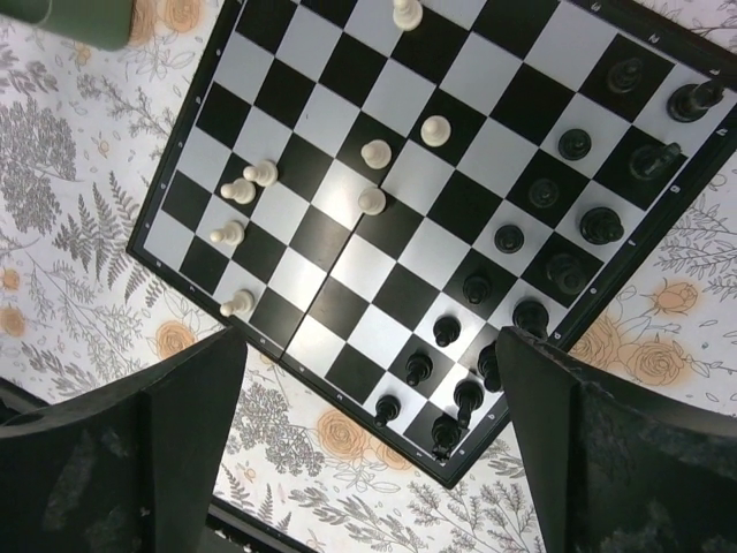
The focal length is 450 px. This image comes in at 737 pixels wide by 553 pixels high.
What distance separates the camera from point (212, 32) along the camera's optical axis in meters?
0.277

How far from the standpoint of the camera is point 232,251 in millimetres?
303

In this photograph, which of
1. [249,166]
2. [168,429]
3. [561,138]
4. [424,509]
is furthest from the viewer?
[424,509]

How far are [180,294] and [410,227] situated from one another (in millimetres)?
190

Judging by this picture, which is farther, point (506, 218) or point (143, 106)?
point (143, 106)

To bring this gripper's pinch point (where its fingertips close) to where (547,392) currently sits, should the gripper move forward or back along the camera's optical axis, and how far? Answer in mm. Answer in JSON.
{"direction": "back", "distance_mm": 42}

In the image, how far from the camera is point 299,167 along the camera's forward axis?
277 mm

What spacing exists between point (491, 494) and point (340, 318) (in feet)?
0.515

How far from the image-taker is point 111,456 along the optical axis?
0.076m

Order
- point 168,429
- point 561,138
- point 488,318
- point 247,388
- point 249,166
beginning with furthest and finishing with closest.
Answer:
point 247,388 → point 249,166 → point 488,318 → point 561,138 → point 168,429

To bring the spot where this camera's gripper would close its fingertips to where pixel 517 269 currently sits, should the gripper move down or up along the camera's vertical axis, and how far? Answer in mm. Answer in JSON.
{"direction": "up", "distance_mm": 26}

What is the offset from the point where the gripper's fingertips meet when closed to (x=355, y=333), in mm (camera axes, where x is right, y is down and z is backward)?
(-10, 14, -140)

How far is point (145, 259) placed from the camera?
1.063 ft

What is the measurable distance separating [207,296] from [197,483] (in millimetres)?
220

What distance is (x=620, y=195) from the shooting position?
231 millimetres

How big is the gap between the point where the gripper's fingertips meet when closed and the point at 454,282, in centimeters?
12.6

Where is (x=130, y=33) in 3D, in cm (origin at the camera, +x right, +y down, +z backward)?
(-16.9, -17.3, -31.1)

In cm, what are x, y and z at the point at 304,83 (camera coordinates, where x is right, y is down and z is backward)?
(-4.1, -11.7, -26.6)

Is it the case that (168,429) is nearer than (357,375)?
Yes

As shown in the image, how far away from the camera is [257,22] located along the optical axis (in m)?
0.267

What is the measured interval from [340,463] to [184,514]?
9.52 inches

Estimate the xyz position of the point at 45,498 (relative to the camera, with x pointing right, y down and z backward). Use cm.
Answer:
(-4.5, 3.0, -6.1)

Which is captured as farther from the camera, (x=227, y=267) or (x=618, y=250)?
(x=227, y=267)

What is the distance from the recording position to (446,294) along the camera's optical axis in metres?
0.267

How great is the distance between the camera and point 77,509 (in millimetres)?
68

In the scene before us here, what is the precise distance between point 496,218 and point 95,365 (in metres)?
0.350

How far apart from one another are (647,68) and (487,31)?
0.080 meters
